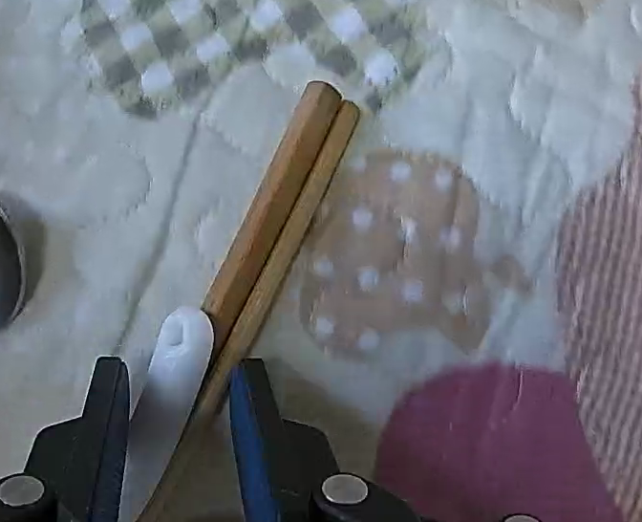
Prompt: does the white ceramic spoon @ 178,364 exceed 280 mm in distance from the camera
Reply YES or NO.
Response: NO

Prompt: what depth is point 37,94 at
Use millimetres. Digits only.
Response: 151

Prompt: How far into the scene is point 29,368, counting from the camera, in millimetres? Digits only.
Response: 134

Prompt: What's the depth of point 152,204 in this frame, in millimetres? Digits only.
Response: 141

